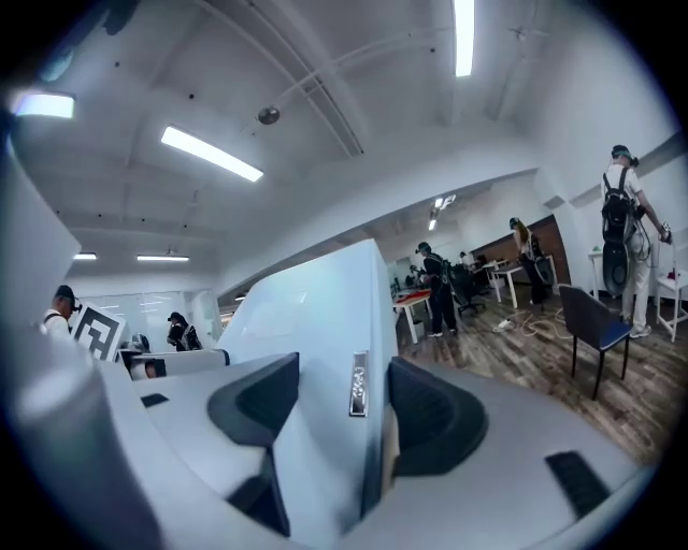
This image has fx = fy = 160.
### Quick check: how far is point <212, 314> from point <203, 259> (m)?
It comes to 1.803 m.

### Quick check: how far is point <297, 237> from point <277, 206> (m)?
It comes to 0.983 m.

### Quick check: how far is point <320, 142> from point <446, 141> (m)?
It comes to 2.123 m.

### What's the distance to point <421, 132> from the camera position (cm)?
About 210.0 cm from the camera.

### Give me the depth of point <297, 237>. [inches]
Somewhere near 121.7 in.

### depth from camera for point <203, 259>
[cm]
About 419.3 cm.

